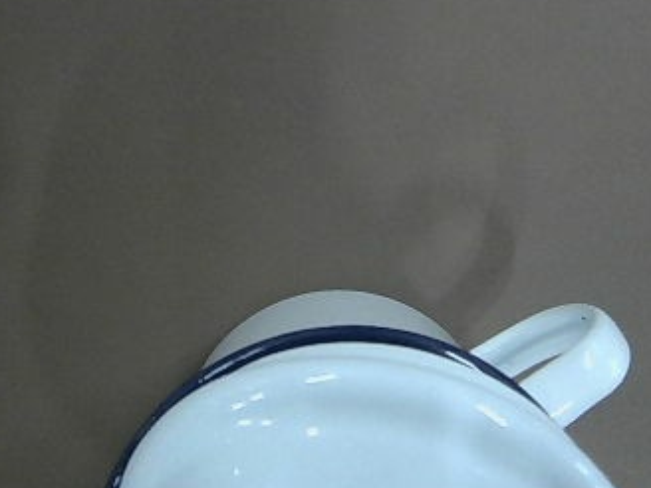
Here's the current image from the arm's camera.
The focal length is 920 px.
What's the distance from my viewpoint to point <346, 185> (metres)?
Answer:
0.288
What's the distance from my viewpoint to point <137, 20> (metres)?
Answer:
0.282
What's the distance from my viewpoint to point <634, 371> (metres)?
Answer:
0.295
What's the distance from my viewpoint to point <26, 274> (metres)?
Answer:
0.290
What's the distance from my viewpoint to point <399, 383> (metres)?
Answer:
0.181
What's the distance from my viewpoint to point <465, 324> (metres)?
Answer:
0.293
